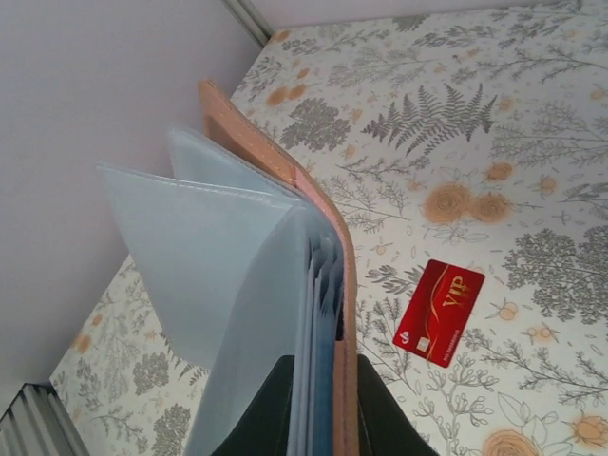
How far is the point at (97, 356) from me, looking through this camera? In m, please. Format: JSON Answer: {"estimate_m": 0.599}
Would the point at (596, 364) be farther from the viewpoint than the point at (349, 90)? Format: JSON Answer: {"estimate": false}
How far do you reckon the point at (587, 70) is from the point at (109, 318)? In m, please. Format: JSON Answer: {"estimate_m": 0.679}
Depth comparison between the point at (492, 186) and the point at (84, 371): which is farther? Format: JSON Answer: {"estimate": "point at (84, 371)"}
